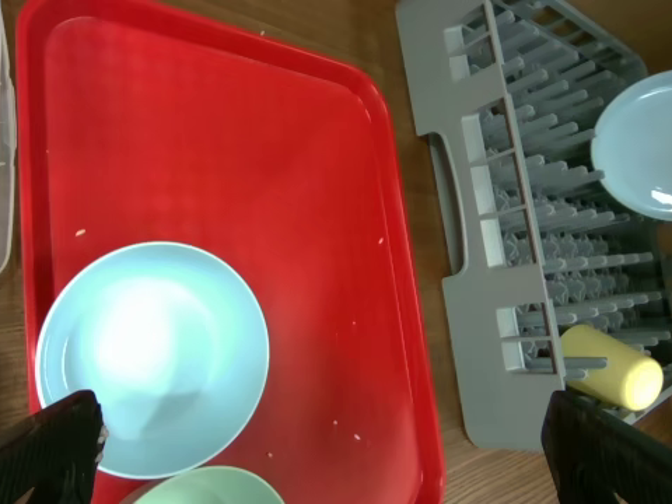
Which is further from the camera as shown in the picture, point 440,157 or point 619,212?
point 619,212

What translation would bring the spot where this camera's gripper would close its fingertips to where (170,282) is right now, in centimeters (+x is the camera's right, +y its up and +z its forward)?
(-9.8, 1.6, 17.8)

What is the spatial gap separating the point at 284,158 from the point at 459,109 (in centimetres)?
19.2

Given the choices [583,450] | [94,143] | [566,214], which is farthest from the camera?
[566,214]

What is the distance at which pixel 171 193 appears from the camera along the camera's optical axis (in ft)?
0.978

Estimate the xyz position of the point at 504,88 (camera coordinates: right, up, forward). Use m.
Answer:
(0.152, 0.148, 0.413)

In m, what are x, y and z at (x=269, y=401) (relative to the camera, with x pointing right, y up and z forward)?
(-0.046, -0.104, 0.314)

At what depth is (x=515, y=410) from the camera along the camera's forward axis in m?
0.406

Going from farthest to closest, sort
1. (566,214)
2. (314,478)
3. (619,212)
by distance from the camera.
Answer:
(619,212), (566,214), (314,478)

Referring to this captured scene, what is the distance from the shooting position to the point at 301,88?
38.9 centimetres

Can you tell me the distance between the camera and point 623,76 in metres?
0.702

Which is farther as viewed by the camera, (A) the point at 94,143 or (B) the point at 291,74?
(B) the point at 291,74

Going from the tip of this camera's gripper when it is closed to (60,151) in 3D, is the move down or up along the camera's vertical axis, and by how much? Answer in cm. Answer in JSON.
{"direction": "up", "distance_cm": 9.3}

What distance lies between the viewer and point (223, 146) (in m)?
0.329

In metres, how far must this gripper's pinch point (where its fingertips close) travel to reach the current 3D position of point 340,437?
0.273

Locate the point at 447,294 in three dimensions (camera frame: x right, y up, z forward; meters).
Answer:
(0.111, -0.043, 0.458)

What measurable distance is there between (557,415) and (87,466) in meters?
0.094

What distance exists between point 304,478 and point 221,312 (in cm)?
13.7

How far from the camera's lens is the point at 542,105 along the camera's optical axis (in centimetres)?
52.6

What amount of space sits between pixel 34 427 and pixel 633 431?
3.88 inches

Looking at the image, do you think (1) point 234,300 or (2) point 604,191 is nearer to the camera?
(1) point 234,300

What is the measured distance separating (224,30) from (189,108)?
2.64 inches

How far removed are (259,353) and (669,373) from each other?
605mm

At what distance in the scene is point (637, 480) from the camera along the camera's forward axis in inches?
2.68

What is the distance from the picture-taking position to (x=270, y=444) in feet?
1.014

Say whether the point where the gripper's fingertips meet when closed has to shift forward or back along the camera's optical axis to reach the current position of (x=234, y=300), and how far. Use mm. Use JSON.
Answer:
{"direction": "forward", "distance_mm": 179}

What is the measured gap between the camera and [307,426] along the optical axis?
329 millimetres
